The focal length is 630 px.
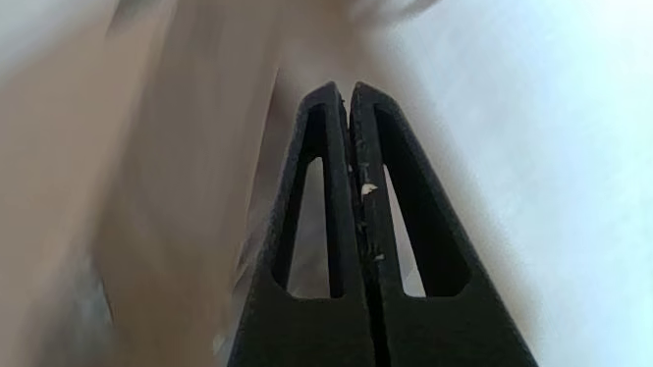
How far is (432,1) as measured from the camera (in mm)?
345

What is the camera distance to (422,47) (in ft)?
1.168

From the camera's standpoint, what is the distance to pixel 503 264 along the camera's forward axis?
42.2 centimetres

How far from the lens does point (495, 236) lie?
0.410 metres

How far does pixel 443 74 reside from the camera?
0.361 m
